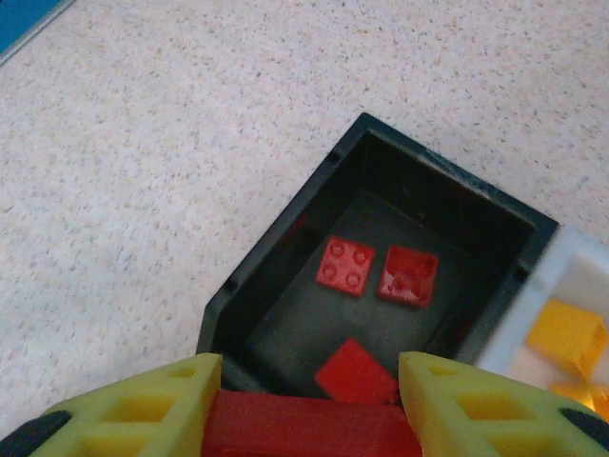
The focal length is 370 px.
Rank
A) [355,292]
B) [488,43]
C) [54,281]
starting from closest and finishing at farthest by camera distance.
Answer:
[355,292] → [54,281] → [488,43]

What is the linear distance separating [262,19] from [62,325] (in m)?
0.31

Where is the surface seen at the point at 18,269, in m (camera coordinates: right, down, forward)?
(-0.230, 0.030, 0.295)

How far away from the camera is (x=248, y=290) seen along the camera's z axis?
0.20 m

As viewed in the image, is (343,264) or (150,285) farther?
(150,285)

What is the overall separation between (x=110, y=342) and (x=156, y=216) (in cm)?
9.9

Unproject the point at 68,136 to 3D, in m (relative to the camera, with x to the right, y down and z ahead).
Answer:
(-0.212, -0.085, 0.329)

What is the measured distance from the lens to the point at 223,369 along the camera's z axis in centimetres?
8.5

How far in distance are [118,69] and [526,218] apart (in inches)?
14.18

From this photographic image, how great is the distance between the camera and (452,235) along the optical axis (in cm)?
25.1

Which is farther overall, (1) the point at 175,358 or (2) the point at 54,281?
(2) the point at 54,281

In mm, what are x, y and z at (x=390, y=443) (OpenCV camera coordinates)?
(17, 41, 72)

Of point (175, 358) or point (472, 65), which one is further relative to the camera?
point (472, 65)

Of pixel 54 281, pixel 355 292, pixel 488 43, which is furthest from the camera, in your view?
pixel 488 43

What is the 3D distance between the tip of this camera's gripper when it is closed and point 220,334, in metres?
0.12

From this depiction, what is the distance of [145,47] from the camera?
35.2cm

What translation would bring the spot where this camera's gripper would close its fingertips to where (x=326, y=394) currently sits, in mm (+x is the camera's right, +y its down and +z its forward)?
(12, 71, 149)

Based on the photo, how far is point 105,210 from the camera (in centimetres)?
30.3

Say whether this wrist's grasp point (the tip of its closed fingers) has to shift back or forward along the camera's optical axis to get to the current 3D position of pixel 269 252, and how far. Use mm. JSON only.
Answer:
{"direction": "forward", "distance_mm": 105}

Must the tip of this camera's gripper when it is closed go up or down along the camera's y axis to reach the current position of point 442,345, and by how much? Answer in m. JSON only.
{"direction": "down", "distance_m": 0.031}

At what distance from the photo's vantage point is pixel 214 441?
0.237 ft

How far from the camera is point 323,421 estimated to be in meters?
0.07

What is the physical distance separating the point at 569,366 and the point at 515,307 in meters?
0.08

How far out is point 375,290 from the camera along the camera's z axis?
258 millimetres

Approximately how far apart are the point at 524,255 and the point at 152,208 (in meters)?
0.26

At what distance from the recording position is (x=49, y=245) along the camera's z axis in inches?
11.75

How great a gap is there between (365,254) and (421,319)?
0.06m
